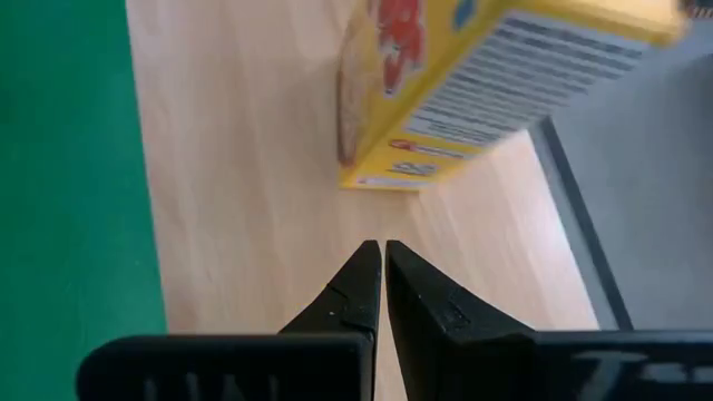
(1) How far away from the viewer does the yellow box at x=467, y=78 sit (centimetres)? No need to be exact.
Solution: 9 cm
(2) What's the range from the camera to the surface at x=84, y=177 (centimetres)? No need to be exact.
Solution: 14 cm
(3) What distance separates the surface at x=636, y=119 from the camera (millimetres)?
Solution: 1721 mm
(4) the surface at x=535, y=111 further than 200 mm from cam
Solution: No
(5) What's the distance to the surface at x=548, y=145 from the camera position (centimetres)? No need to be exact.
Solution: 153 cm
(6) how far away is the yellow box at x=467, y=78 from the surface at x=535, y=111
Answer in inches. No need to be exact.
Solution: 1 in
